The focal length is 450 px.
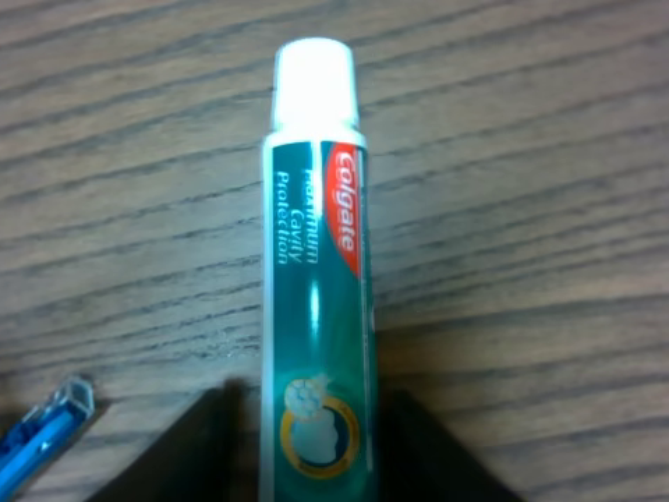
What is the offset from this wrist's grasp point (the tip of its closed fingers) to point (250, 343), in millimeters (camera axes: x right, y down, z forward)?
(-12, -13, 8)

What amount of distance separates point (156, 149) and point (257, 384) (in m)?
0.061

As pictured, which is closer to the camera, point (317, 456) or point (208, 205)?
point (317, 456)

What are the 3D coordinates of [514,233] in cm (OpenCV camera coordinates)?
(4.2, -0.4, 10.8)

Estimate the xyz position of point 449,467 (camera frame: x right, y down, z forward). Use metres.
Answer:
(0.016, 0.030, 0.063)

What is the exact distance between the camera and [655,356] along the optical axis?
10.6 centimetres

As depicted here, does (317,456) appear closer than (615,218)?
Yes

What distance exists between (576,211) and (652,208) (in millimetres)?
18

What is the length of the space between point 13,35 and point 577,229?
0.483 feet

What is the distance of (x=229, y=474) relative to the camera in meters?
0.098

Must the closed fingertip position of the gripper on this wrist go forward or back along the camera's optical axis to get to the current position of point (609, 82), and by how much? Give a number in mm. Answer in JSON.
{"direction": "forward", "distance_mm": 19}

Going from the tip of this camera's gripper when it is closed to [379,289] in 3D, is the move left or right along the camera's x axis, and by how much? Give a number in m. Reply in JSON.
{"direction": "right", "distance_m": 0.017}

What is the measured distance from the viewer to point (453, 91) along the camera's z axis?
112 millimetres

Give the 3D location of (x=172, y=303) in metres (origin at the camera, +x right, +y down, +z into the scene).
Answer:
(-0.038, 0.012, 0.102)

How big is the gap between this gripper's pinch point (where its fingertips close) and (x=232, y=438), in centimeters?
1.8

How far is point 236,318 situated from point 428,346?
1.74 inches

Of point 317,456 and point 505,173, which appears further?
point 505,173

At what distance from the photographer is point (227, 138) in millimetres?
108

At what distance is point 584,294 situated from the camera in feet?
0.351

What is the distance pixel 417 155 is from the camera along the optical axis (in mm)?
109

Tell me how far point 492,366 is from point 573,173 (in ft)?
0.162

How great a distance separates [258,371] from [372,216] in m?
0.044

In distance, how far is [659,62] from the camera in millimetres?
115

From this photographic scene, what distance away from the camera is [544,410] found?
10.3cm

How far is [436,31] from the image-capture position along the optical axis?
11.4cm
